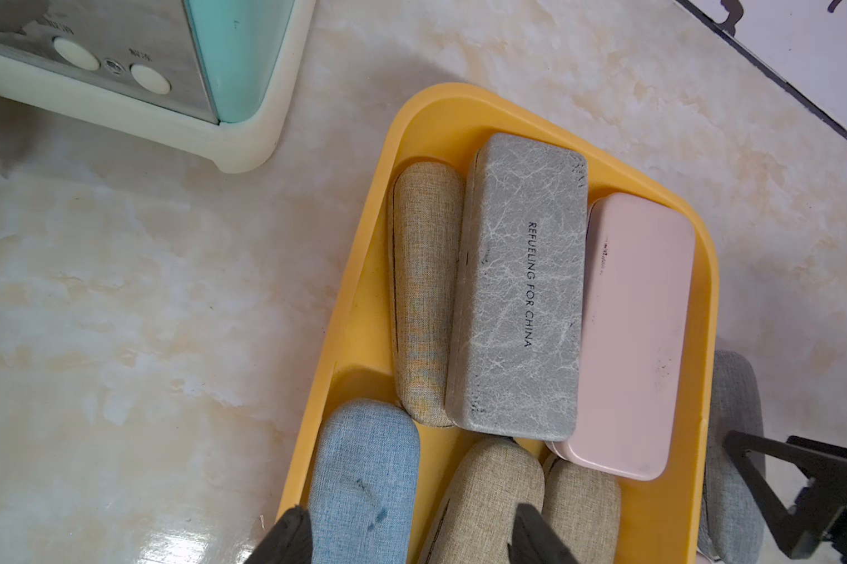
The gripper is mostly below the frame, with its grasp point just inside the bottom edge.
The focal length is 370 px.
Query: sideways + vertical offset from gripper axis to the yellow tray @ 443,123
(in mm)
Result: Move the gripper 23 millimetres right and 86 millimetres up.
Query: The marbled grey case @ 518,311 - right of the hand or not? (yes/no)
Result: yes
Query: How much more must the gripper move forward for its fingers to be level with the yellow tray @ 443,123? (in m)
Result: Roughly 0.179 metres ahead of the tips.
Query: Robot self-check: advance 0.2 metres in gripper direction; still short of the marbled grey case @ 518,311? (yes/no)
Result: no
